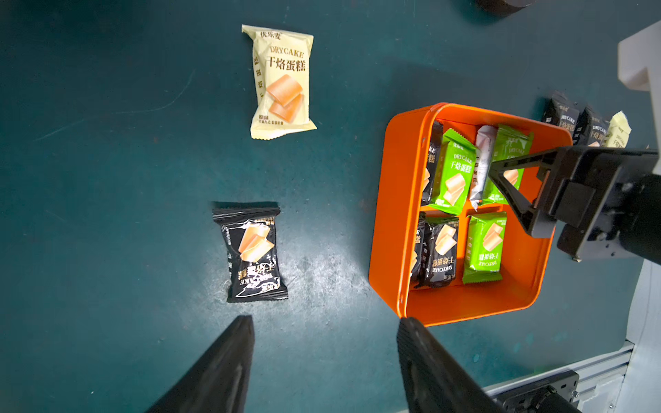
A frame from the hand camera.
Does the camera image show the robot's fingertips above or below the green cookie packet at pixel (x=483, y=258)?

below

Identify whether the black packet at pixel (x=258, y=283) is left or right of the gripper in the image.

left

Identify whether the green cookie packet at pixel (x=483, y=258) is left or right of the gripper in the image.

right

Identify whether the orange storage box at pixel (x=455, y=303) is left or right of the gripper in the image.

right

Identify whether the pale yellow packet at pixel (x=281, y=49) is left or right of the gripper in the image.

left

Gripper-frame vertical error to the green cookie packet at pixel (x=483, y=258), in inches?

down: 3.7 in

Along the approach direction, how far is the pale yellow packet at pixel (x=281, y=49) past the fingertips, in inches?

5.4 in

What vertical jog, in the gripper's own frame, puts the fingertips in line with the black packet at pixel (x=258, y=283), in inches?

down: 2.3 in

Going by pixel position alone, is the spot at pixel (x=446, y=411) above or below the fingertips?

below

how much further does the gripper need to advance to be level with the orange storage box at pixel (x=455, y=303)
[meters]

0.111 m

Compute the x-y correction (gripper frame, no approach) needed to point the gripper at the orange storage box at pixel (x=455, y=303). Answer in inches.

right: 5.4 in, down: 4.5 in

